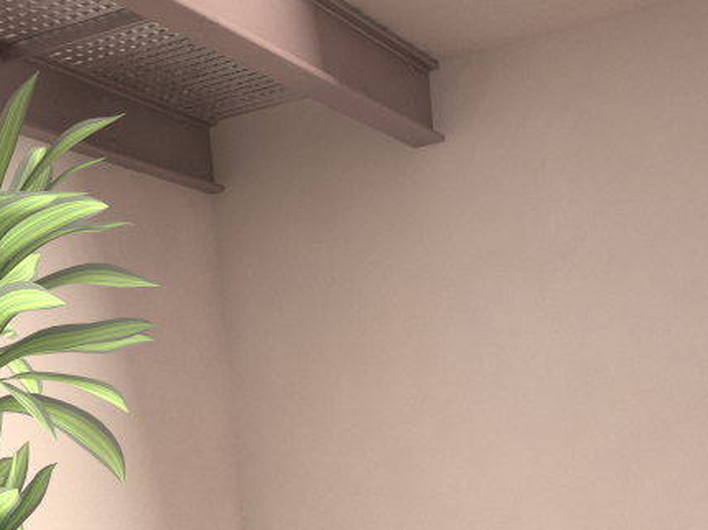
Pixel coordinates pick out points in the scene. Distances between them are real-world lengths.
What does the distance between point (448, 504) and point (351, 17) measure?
4.26ft

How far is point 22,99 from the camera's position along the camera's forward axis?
2.56 m

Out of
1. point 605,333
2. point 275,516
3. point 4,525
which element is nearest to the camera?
point 4,525

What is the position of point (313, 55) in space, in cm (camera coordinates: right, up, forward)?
(-10, 46, 375)

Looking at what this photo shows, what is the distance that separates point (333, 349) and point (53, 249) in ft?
3.15

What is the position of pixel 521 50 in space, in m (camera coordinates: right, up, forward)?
(0.44, 0.53, 4.36)

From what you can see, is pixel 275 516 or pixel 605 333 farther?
pixel 275 516

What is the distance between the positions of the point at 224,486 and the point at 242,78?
112 centimetres

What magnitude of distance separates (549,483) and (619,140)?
0.89m

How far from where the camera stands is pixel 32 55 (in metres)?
3.78

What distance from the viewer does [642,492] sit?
160 inches

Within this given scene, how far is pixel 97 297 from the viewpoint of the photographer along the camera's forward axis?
4027mm

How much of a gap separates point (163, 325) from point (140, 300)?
12cm

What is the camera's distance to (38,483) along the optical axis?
2.29m

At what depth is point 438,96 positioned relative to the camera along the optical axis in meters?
4.44

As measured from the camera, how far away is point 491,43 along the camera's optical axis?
14.3ft

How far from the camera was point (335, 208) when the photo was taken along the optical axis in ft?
14.9

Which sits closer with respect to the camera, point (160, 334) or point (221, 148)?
point (160, 334)

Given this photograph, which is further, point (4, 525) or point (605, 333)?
point (605, 333)

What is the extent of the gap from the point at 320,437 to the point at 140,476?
64 centimetres

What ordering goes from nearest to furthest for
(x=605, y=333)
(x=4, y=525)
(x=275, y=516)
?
(x=4, y=525)
(x=605, y=333)
(x=275, y=516)

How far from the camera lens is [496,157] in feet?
14.3

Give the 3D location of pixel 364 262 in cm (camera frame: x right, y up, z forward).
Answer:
(3, 0, 448)
